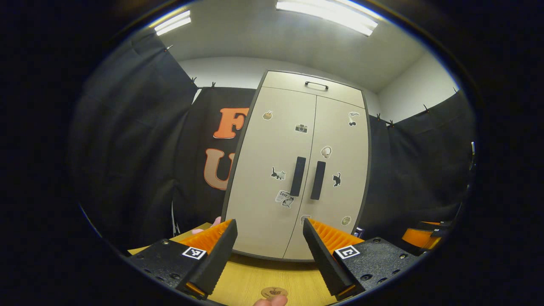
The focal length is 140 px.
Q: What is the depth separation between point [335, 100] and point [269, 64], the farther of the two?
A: Approximately 29.1in.
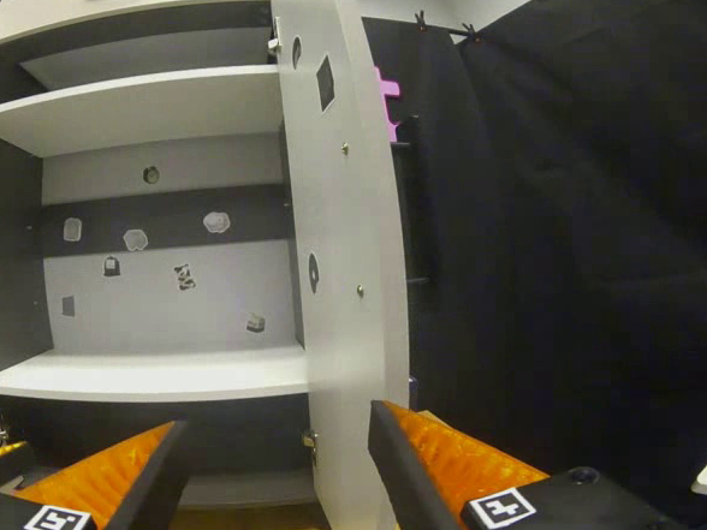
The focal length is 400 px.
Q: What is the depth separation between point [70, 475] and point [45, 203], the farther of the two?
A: Approximately 21.2in.
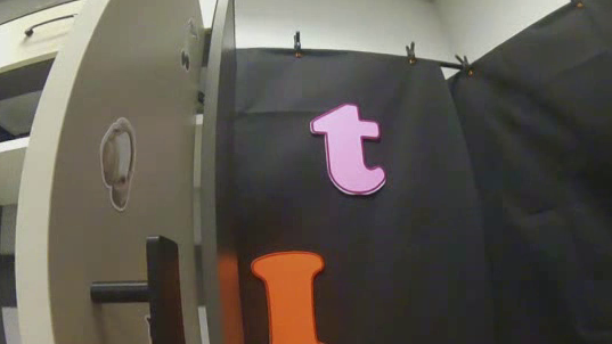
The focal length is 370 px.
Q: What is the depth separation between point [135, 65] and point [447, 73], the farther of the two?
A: Approximately 40.3in.
